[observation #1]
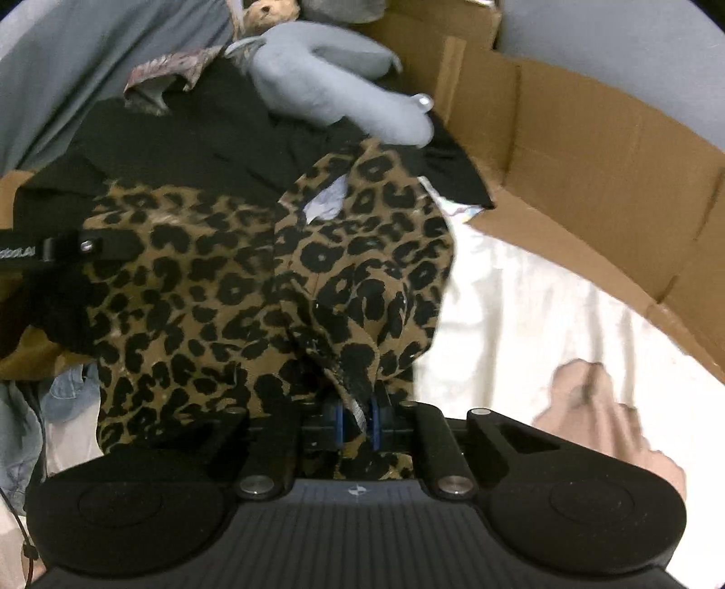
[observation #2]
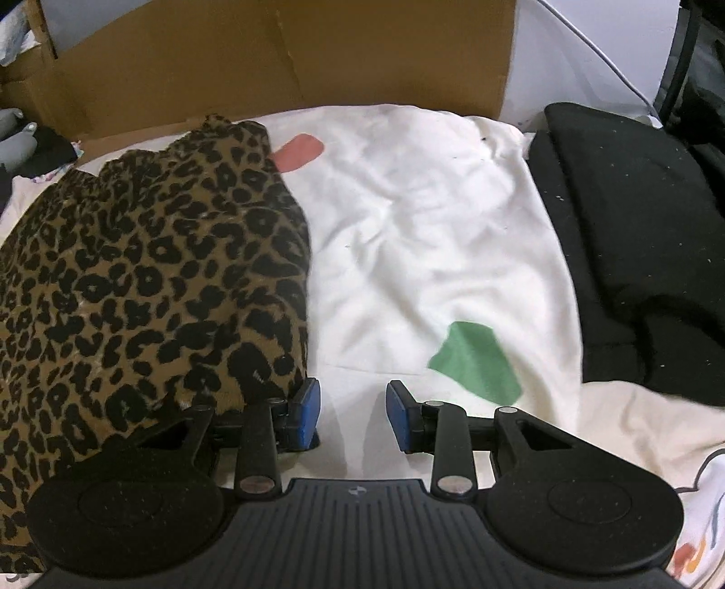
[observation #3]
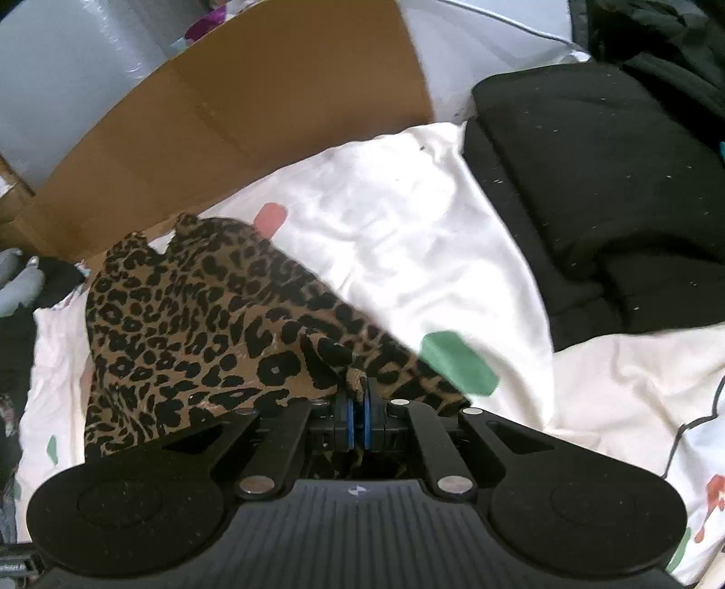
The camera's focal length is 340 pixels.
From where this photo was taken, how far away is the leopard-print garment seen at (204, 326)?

25.4 centimeters

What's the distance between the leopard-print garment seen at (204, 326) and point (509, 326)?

22.5 centimeters

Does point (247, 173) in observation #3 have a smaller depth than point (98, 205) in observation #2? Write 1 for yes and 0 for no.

0

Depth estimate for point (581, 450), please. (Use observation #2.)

6.1 centimeters

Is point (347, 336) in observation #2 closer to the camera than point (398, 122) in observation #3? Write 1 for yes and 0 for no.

1

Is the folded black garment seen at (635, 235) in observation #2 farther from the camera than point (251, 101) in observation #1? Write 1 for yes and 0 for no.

0

